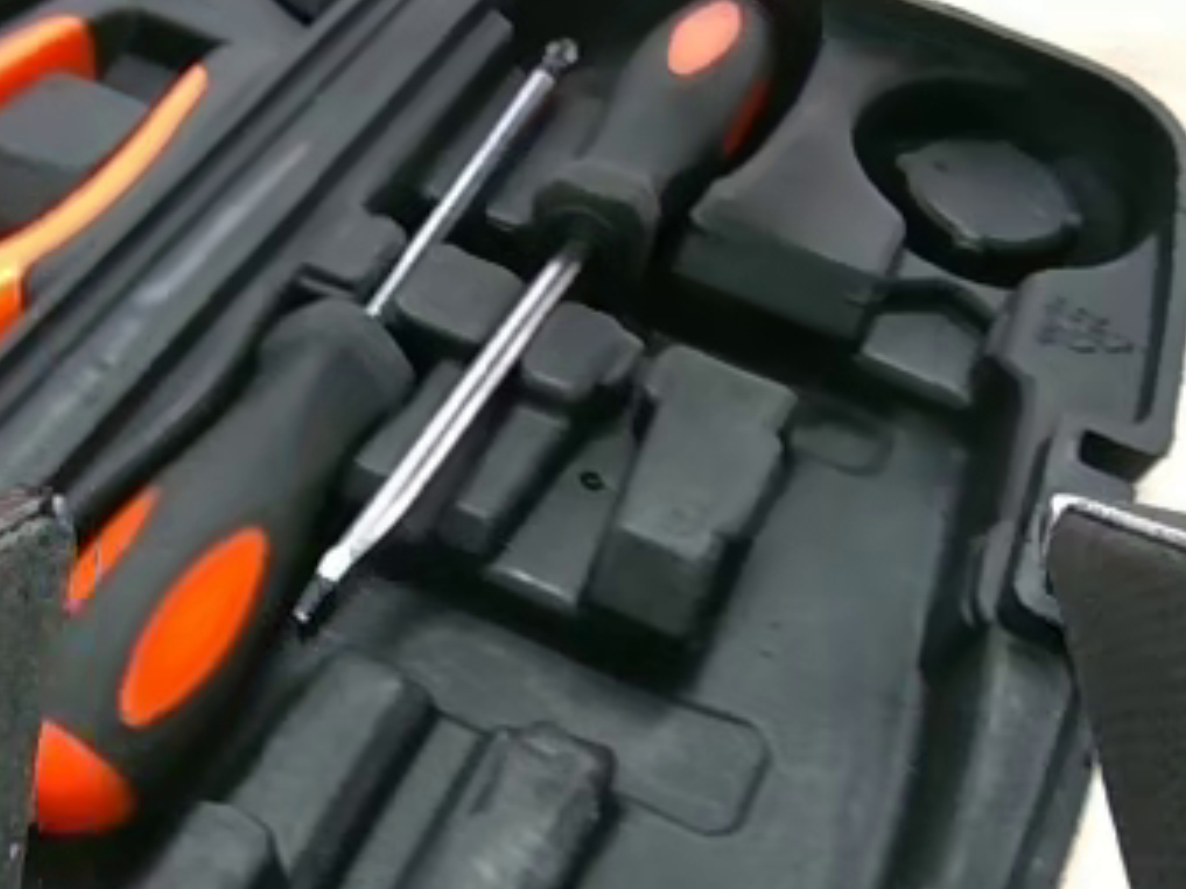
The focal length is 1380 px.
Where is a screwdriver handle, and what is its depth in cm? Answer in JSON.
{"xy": [690, 85], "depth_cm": 25.0}
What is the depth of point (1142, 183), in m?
0.257
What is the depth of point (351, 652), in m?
0.197
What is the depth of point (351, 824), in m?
0.181
